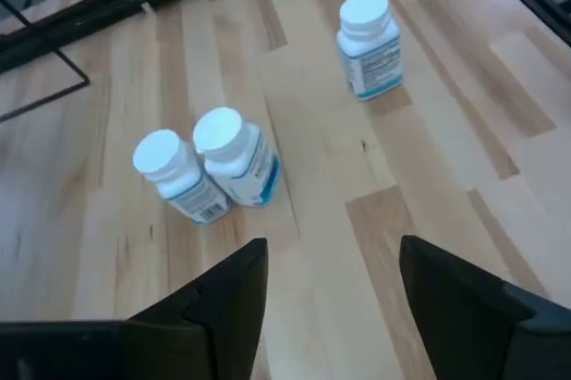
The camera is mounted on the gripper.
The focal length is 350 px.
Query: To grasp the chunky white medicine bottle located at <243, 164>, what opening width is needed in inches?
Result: approx. 2.0 inches
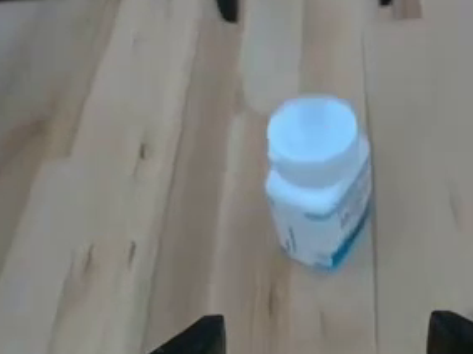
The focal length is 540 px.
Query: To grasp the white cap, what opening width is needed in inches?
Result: approx. 1.5 inches
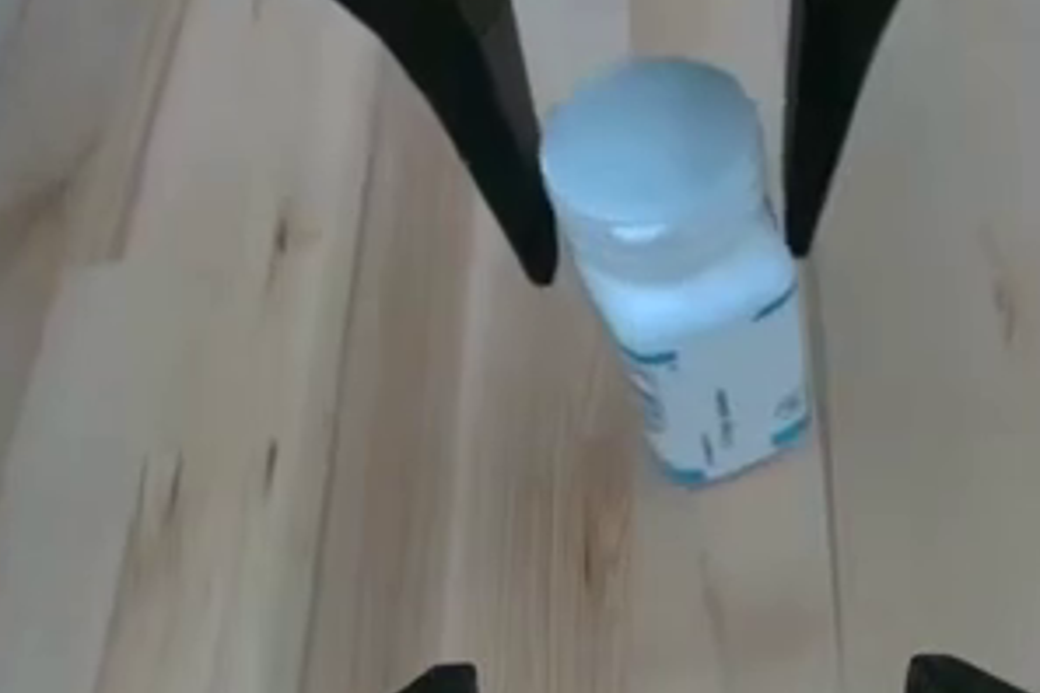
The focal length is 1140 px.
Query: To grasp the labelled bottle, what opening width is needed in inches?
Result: approx. 1.4 inches
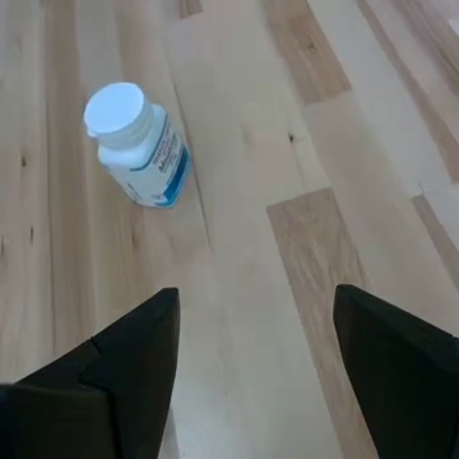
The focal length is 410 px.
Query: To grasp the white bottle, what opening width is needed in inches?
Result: approx. 2.0 inches
